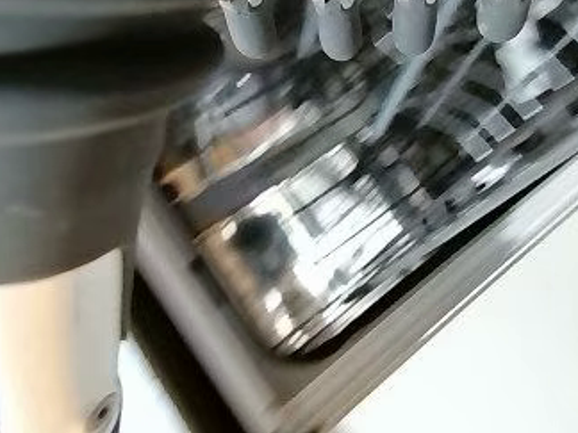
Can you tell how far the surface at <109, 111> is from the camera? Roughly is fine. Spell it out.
seven centimetres
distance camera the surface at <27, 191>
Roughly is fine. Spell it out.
seven centimetres
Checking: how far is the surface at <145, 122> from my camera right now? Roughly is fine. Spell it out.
seven centimetres
